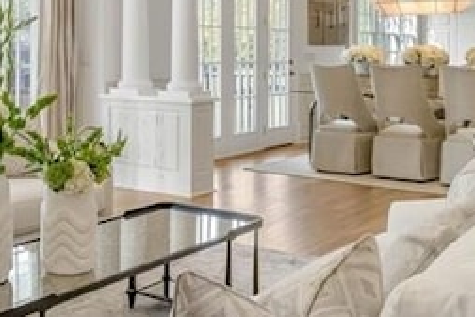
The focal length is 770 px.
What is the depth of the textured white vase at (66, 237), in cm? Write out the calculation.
Endpoints: (70, 191), (67, 276)
Real size ≈ 29.3 cm
Size in pixels = √((70 − 67)² + (276 − 191)²) = 85 px
Depth = focal length × real size ÷ size in pixels = 770 × 29.3 ÷ 85 = 265.4 cm
